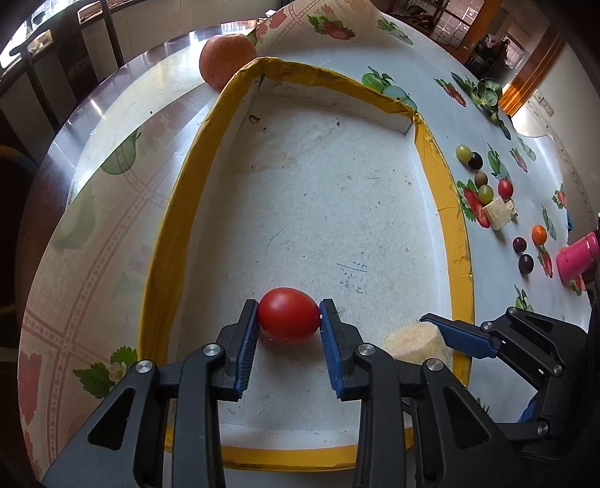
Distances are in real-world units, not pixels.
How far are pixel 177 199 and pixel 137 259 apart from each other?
2.56 inches

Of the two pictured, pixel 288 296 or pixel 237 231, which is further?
pixel 237 231

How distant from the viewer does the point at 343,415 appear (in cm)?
11.3

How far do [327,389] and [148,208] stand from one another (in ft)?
0.574

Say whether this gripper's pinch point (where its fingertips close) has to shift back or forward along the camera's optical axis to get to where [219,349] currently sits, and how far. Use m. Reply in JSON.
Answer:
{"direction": "back", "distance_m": 0.052}

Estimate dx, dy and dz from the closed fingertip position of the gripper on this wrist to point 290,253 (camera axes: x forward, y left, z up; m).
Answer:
(0.019, -0.001, 0.030)

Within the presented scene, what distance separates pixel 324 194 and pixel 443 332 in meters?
0.130

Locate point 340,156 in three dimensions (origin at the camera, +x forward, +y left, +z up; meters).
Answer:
(0.192, -0.046, 0.080)

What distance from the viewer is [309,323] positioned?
0.108 metres

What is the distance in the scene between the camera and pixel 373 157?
20.0cm

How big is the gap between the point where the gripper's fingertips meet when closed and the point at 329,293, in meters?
0.030

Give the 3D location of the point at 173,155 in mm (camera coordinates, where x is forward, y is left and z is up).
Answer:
(172, 100, 78)

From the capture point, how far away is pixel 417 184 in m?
0.197

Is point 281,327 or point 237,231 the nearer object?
point 281,327

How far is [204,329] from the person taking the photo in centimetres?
12.2

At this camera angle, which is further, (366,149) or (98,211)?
(366,149)

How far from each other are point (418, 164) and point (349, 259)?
141 millimetres

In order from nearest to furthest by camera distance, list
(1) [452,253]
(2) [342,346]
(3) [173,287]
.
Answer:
(2) [342,346] < (3) [173,287] < (1) [452,253]

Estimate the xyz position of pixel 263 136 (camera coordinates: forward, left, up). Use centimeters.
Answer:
(18.3, 2.2, 9.5)

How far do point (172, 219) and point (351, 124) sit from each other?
20.2 cm

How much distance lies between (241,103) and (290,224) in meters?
0.116

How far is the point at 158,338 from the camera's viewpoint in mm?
88

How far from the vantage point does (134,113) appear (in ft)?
0.743

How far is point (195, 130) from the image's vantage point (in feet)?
0.619

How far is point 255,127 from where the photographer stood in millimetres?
186

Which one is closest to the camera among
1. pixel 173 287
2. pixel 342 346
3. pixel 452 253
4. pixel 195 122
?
pixel 342 346

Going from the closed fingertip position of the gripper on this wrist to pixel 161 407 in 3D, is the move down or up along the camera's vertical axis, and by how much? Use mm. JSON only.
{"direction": "down", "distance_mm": 23}
